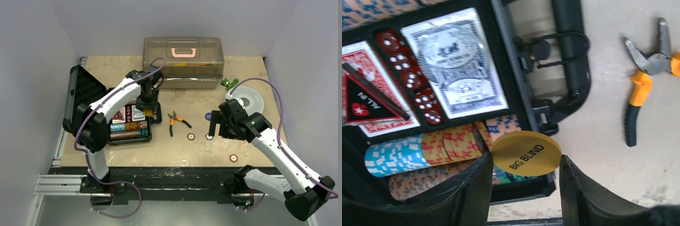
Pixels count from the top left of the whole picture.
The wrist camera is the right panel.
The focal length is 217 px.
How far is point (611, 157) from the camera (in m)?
0.29
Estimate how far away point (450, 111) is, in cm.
21.7
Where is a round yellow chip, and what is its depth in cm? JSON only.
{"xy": [525, 151], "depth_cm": 13.9}
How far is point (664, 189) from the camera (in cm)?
32.1
